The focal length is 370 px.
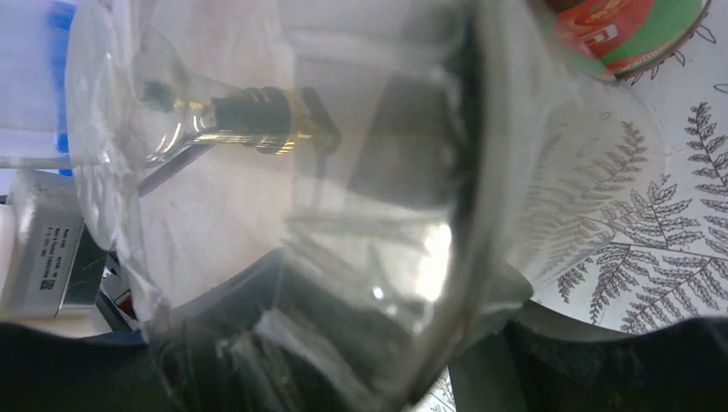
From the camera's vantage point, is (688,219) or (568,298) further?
(568,298)

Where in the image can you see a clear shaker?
[300,215]

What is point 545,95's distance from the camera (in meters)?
0.146

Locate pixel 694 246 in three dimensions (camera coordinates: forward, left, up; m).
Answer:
(0.129, -0.115, -0.013)

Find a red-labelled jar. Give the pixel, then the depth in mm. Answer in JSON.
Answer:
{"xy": [635, 26], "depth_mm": 127}

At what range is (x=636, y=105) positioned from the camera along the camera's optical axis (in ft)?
0.441

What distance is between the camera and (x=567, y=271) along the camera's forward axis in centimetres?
15.6

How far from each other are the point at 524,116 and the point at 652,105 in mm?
43

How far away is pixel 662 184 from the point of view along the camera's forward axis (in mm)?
133

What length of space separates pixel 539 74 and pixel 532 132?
0.076 feet

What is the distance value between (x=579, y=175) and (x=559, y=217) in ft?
0.058

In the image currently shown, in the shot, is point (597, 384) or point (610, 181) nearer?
point (597, 384)

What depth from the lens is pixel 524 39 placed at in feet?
0.488

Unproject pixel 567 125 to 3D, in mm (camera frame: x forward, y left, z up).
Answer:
(144, -78, 33)

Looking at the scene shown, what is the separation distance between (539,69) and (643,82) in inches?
1.42

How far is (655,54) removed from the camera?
129 millimetres

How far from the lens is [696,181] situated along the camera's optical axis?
0.416 ft

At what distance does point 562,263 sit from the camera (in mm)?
154

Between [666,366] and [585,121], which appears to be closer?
[666,366]
